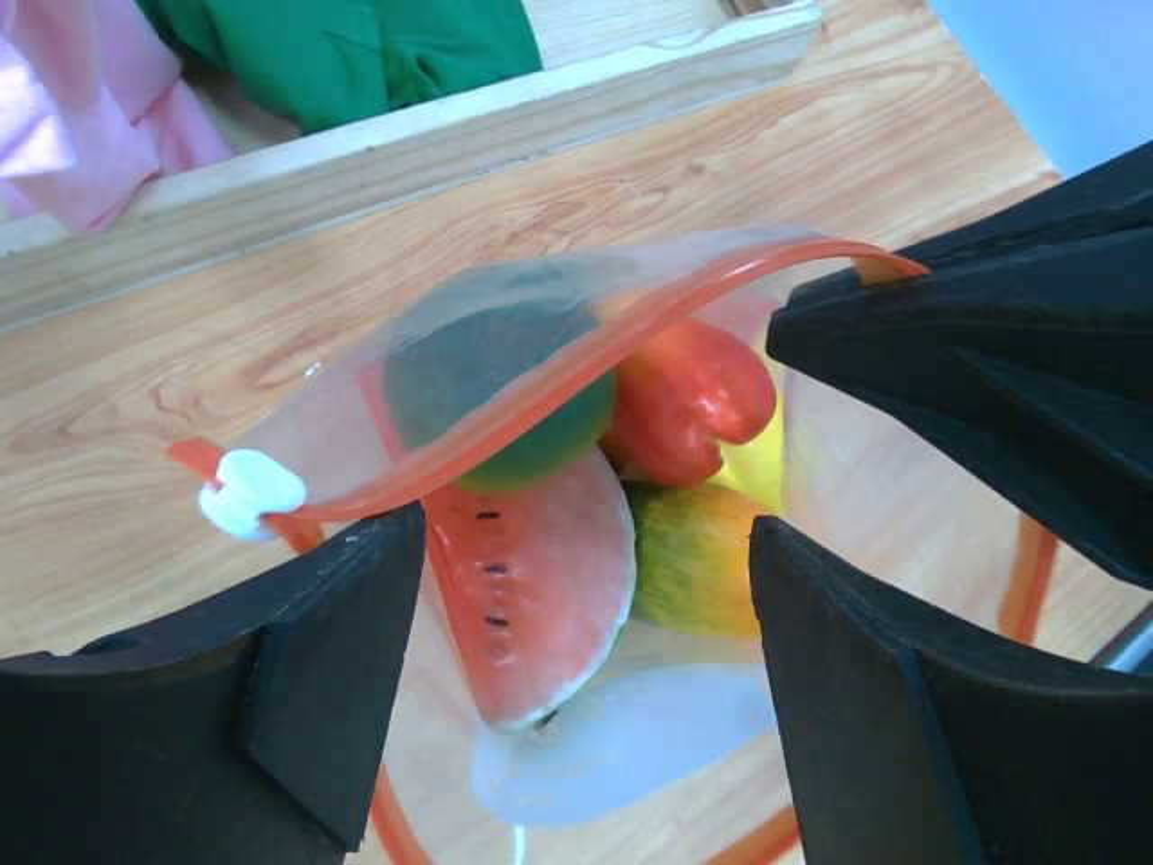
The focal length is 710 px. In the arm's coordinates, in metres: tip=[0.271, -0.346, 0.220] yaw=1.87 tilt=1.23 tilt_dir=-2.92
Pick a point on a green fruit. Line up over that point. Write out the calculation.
Green fruit: pixel (694, 530)
Spot straight below the gripper: (531, 584)
Gap right in the picture ≈ 0.057 m
Gap up in the picture ≈ 0.021 m
Picture right, in the arm's axes = (cos(yaw), sin(yaw)) = (cos(1.87), sin(1.87)) = (-0.295, 0.956)
Picture up, in the arm's axes = (-sin(yaw), cos(yaw)) = (-0.956, -0.295)
Move = gap right × picture right + gap up × picture up = 0.057 × (-0.295, 0.956) + 0.021 × (-0.956, -0.295) = (-0.037, 0.048) m
Target = tip + move = (0.271, -0.346) + (-0.037, 0.048) = (0.234, -0.298) m
Distance to move = √((-0.037)² + 0.048²) = 0.061 m
Lined up already (within 0.02 m)? 0.061 ≥ 0.02, so no
